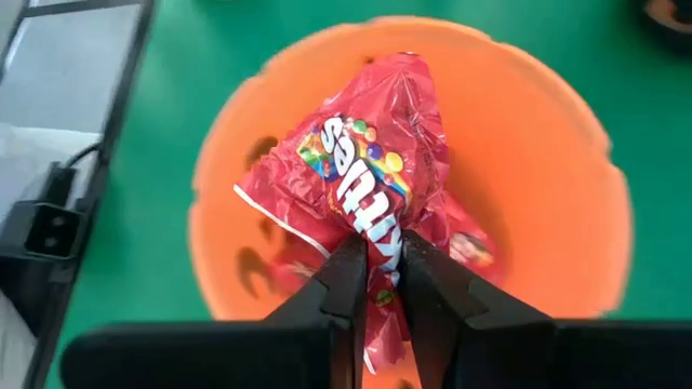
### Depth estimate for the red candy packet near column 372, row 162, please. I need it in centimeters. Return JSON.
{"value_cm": 10.5}

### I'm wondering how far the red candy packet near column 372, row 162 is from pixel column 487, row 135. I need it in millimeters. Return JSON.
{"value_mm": 121}

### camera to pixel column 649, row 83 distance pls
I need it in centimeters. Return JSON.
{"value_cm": 27.4}

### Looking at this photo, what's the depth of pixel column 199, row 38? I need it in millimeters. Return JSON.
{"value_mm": 386}

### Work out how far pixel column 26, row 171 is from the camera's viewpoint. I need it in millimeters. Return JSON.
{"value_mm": 363}

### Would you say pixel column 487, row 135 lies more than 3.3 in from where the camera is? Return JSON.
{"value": true}

